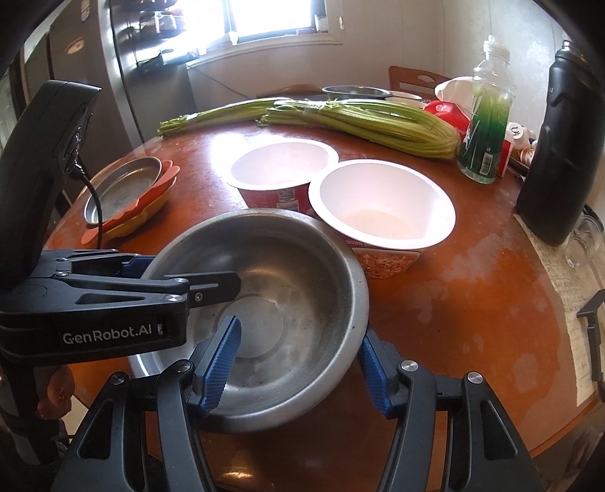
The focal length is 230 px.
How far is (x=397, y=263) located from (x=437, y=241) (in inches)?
1.42

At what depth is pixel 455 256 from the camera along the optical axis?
0.179 metres

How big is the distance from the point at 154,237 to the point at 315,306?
20.4 centimetres

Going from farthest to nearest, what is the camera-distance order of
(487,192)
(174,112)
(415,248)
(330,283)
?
(174,112) → (487,192) → (330,283) → (415,248)

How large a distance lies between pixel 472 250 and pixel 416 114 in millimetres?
235

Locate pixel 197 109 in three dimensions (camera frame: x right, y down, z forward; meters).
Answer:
(-0.652, -0.961, 1.174)

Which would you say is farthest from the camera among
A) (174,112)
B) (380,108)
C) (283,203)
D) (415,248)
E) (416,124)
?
(174,112)

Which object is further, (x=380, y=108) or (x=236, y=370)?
(x=380, y=108)

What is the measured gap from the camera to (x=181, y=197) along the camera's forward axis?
0.283 metres

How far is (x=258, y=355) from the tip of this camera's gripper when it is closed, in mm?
38

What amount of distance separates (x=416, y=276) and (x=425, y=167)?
8.16 inches

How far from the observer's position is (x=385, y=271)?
0.161 m

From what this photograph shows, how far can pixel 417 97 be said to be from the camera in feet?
1.491

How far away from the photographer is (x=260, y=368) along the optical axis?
13.4 centimetres

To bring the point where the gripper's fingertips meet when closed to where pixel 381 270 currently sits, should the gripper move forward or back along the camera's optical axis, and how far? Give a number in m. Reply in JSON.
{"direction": "forward", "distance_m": 0.029}

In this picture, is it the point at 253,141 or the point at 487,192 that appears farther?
the point at 253,141

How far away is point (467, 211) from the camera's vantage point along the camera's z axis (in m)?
0.218

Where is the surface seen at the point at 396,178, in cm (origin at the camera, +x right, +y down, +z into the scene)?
(8.6, -7.0, 18.4)

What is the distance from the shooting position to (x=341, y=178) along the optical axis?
7.27 inches

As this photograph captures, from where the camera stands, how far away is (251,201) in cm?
19.4

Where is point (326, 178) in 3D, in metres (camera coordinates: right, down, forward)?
(0.022, -0.063, 0.173)

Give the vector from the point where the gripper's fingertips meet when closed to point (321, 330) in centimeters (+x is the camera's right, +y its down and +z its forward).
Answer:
(1.3, 0.7, 1.0)

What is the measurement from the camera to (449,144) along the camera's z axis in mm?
258

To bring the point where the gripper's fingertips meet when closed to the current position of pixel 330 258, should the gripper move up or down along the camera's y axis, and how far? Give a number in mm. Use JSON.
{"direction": "up", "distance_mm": 37}

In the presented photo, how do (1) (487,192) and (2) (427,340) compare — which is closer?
(2) (427,340)

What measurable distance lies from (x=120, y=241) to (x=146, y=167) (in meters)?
0.128

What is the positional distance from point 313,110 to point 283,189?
1.019ft
